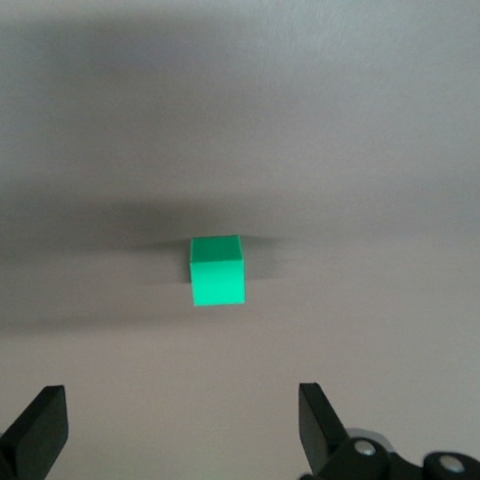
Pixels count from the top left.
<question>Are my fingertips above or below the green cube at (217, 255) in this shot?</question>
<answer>Below.</answer>
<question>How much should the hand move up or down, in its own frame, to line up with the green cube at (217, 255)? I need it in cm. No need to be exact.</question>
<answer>Up: 4 centimeters.</answer>
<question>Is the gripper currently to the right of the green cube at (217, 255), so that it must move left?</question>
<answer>No.</answer>
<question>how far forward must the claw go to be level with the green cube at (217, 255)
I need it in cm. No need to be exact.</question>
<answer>9 centimeters.</answer>
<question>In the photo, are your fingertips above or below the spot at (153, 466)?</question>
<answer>Above.</answer>
